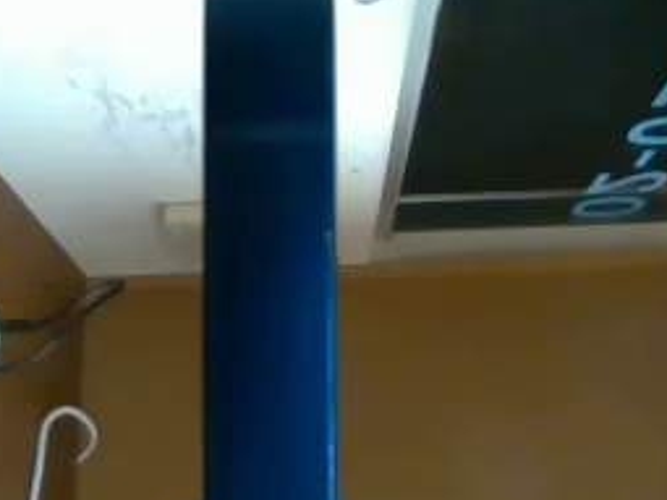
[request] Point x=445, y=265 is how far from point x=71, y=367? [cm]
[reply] 47.3 cm
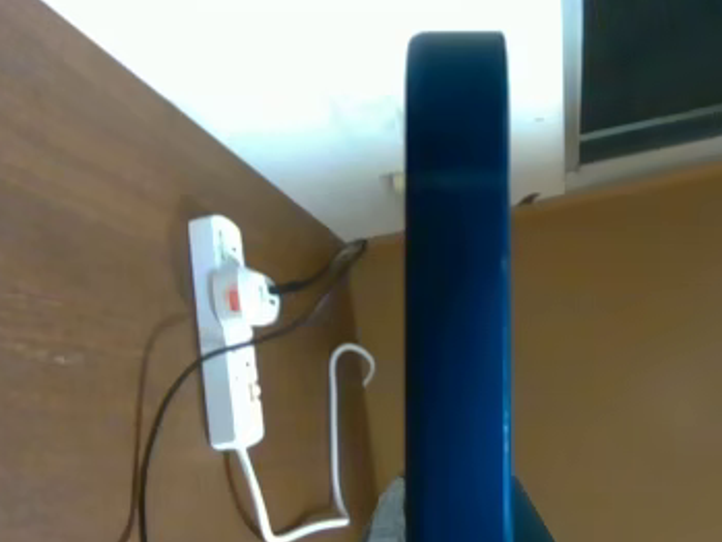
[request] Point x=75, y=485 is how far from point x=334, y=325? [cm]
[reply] 54.9 cm
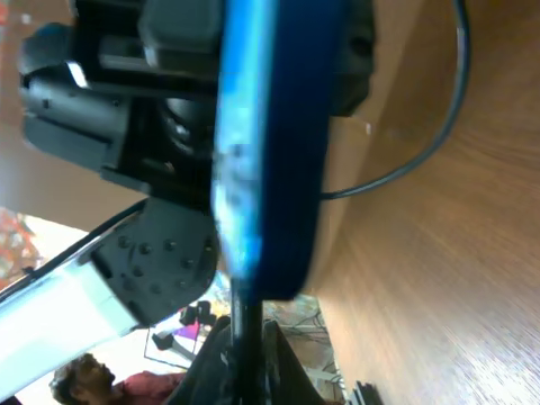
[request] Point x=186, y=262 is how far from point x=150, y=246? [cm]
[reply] 2.1 cm
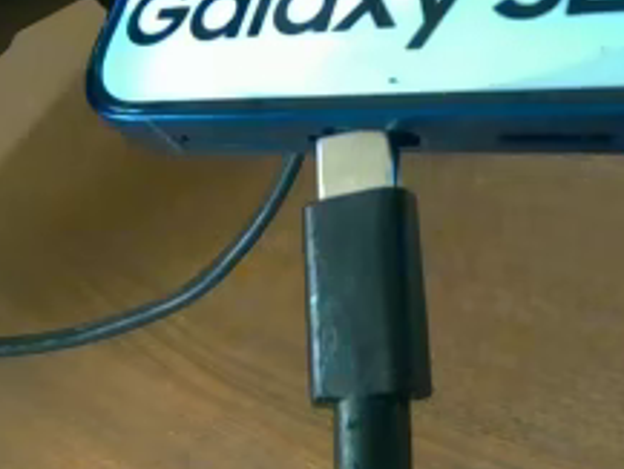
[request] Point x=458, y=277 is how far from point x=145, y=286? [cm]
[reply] 21.6 cm
